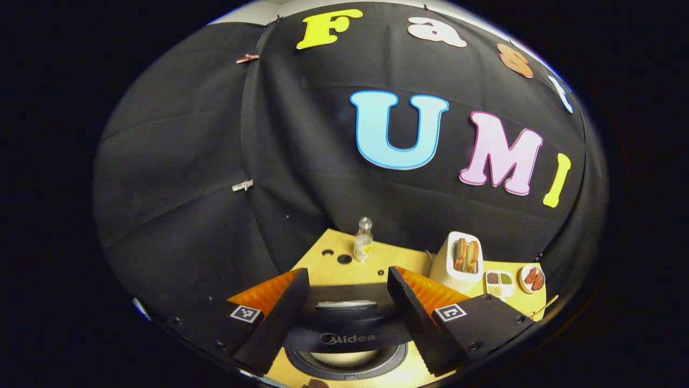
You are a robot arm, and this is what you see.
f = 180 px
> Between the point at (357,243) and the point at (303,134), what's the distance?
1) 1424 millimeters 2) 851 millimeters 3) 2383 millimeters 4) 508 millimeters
4)
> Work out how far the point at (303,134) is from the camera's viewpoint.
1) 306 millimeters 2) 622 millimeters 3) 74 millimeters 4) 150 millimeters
2)
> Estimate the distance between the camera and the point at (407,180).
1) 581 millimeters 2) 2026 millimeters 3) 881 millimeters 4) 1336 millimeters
1)
